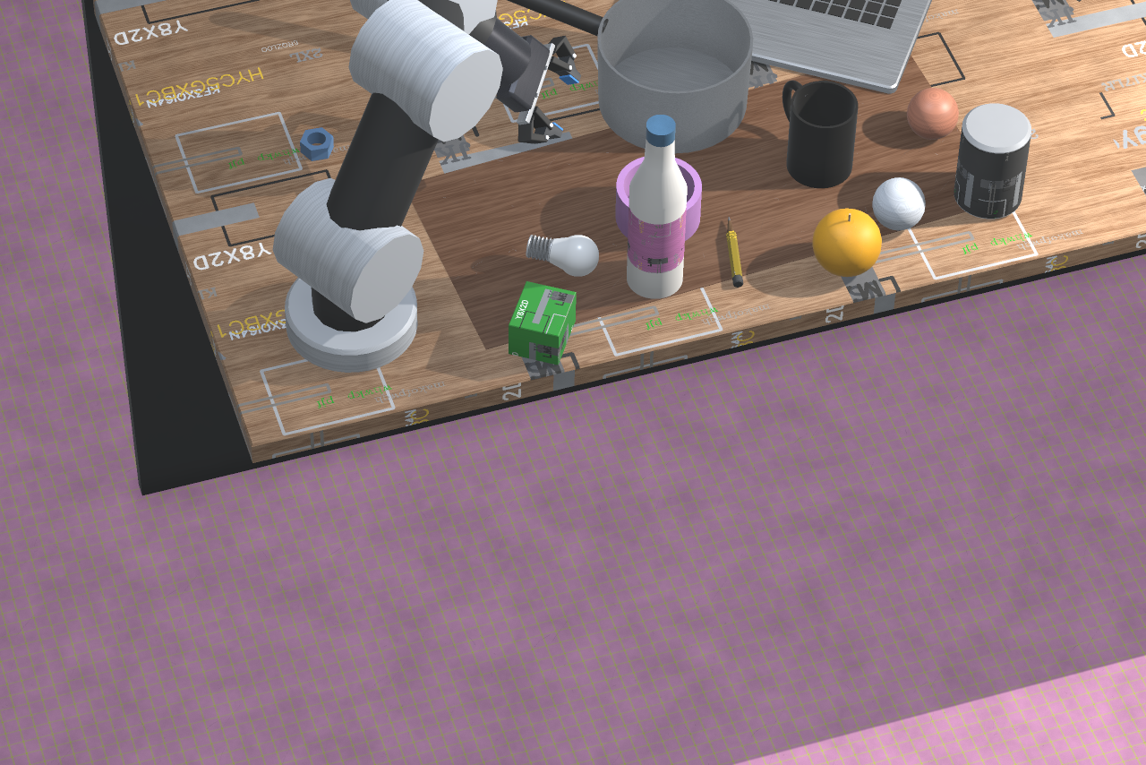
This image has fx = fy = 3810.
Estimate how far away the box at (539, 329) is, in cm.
401.6
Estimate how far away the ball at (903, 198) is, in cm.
403.0
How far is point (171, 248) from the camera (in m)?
4.678
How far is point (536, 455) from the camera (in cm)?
506.0
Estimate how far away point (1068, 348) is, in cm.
519.4
